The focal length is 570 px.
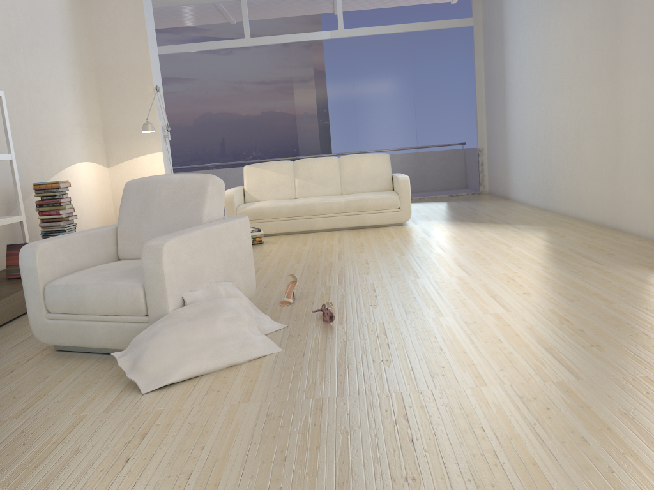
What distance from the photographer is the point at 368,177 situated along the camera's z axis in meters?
7.04

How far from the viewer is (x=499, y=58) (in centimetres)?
832

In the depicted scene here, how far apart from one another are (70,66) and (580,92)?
545cm

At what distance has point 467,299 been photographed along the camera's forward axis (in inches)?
129

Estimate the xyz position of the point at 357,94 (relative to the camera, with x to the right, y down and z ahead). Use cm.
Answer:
(50, -250, 941)

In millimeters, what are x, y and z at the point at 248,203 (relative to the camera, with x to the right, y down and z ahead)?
(-949, -495, 6811)

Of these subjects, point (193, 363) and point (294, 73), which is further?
point (294, 73)

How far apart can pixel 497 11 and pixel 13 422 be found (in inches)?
323

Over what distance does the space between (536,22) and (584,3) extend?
1322 millimetres

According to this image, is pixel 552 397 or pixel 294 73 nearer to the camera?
pixel 552 397

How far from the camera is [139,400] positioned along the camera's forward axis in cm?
225

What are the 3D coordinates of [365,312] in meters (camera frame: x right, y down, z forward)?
(0.22, 0.38, 3.20)

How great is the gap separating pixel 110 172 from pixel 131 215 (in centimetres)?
414

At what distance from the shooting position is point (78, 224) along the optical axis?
20.3 ft

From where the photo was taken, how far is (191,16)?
10.1 metres

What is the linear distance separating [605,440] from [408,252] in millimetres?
3269

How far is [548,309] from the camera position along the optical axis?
298 centimetres

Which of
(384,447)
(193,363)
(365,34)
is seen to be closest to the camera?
(384,447)

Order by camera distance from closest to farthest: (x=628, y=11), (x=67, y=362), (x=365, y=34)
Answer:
(x=67, y=362) → (x=628, y=11) → (x=365, y=34)

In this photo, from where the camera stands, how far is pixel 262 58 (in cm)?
1512

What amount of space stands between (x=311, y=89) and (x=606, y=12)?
17.1 feet

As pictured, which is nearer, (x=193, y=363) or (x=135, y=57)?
(x=193, y=363)

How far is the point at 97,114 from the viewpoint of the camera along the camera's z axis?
6907mm
